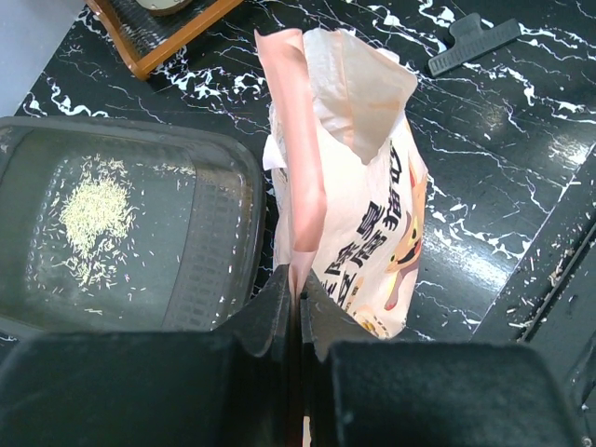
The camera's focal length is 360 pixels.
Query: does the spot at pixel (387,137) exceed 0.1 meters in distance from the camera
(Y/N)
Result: Y.
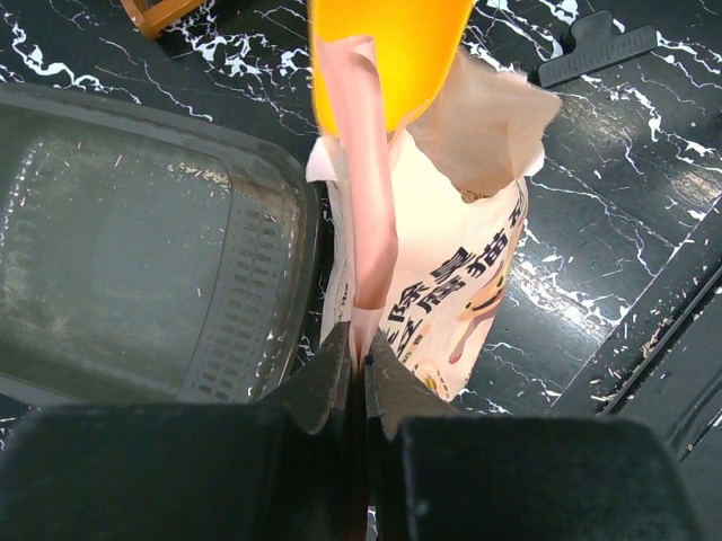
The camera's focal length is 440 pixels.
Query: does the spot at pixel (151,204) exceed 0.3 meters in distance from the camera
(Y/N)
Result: Y.
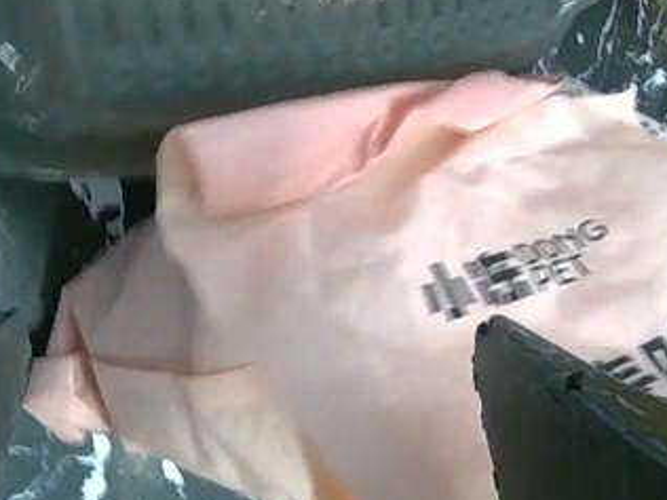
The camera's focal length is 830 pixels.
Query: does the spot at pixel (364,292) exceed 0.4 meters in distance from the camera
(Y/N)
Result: N.
